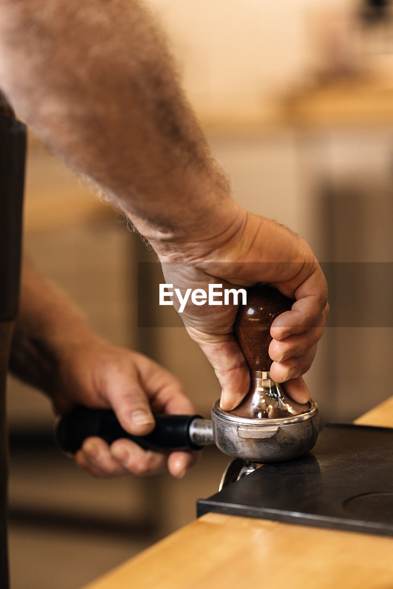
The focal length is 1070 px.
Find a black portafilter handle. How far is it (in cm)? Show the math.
Location: (113, 430)
Endpoints: (55, 427), (201, 446)
Apparent size = sqrt((201 - 55)^2 + (446 - 427)^2) = 147 px
Real size: about 10.5 cm
Distance from the camera = focal length * real size / apparent size = 1070 * 10.5 / 147 = 76.4 cm
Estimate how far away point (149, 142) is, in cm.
52.3
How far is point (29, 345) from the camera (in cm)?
92.6
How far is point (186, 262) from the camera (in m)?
0.581
